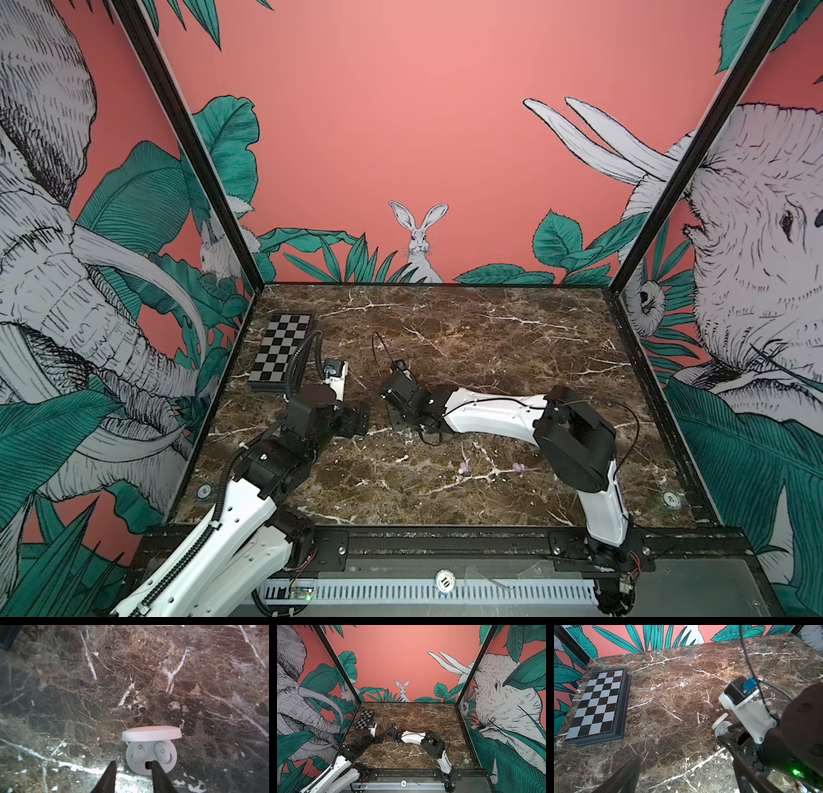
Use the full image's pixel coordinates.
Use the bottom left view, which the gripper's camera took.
Expressed in the hand's own frame, the displacement to the charging case near [135, 770] is 0.2 inches to the right, 0.8 inches down and 0.3 inches forward.
